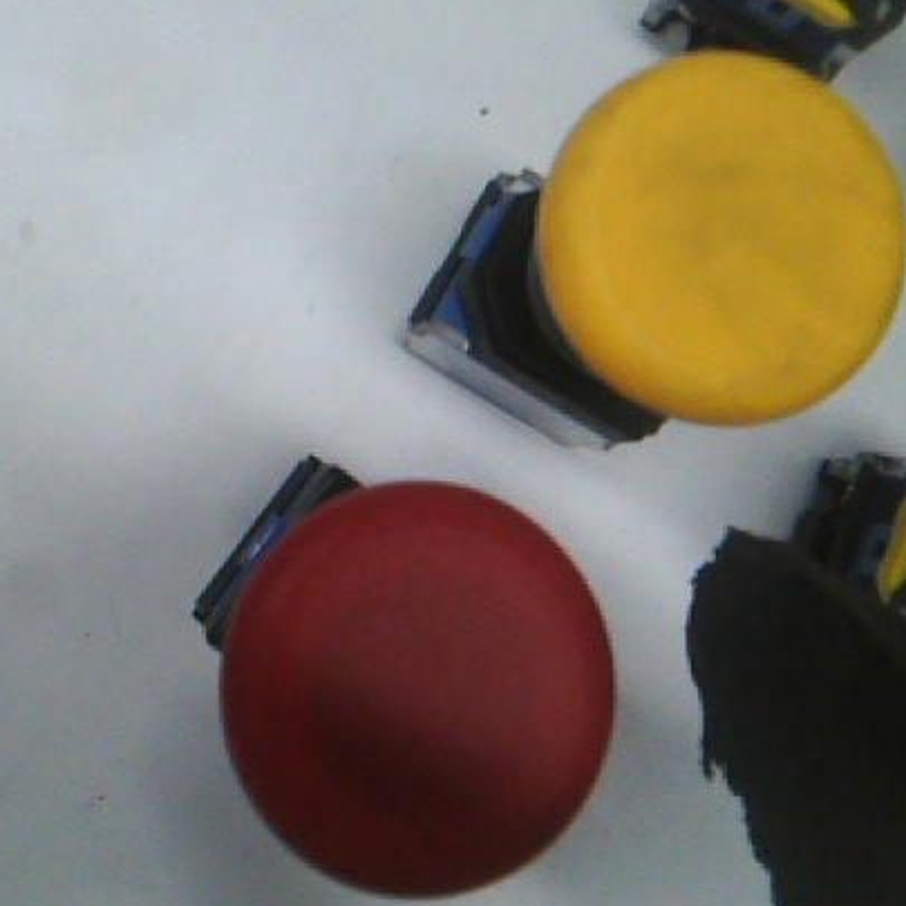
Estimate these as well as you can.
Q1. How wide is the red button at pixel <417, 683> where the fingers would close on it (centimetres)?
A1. 3.8 centimetres.

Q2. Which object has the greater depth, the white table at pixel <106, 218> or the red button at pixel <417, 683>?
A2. The white table.

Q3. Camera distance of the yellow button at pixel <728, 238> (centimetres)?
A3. 11.1 centimetres.

